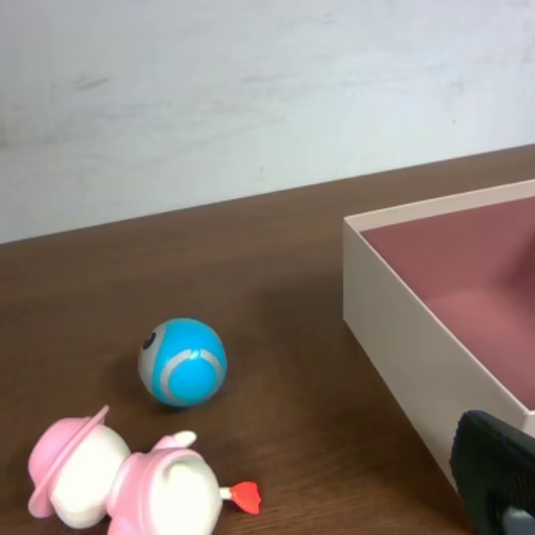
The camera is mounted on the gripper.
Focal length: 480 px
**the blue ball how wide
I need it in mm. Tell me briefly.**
56 mm, roughly.

